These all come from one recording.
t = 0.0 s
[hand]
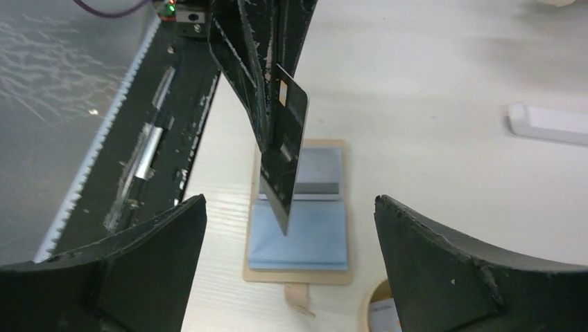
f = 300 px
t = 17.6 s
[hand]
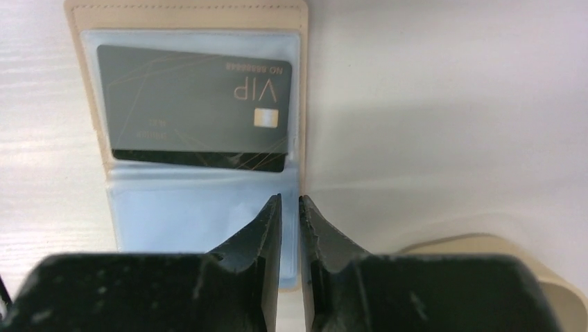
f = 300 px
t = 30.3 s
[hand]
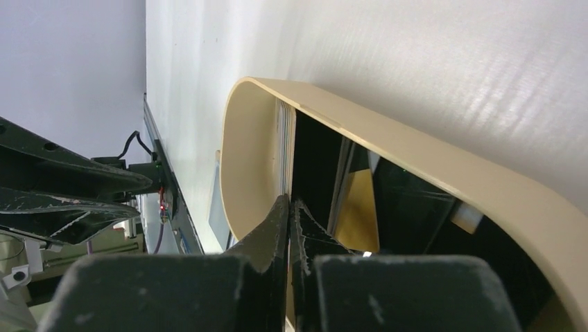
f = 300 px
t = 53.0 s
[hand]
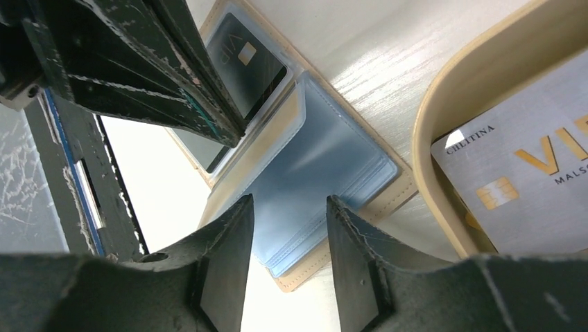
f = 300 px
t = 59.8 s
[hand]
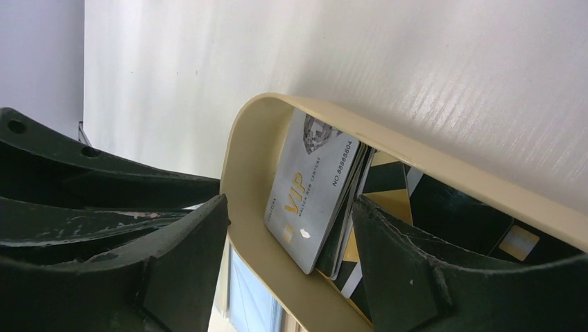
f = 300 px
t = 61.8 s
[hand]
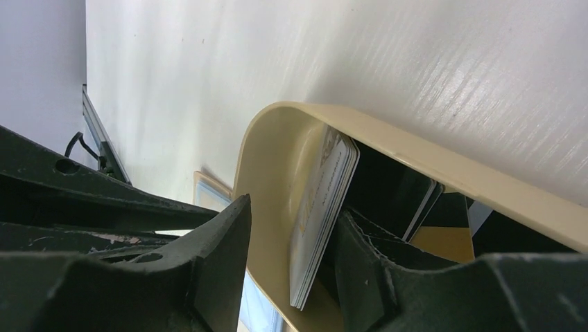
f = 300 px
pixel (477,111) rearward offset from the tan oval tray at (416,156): 25 mm.
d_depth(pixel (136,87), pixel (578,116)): 310 mm.
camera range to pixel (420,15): 125 mm.
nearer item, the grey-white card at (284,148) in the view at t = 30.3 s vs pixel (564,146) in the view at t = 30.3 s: Pixel (564,146) in the view at t = 30.3 s.
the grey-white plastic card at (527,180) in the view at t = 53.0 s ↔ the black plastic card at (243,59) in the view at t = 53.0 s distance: 146 mm.
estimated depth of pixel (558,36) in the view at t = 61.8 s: 95 mm.
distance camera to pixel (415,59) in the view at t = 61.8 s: 129 mm.
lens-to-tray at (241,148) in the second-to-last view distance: 184 mm.
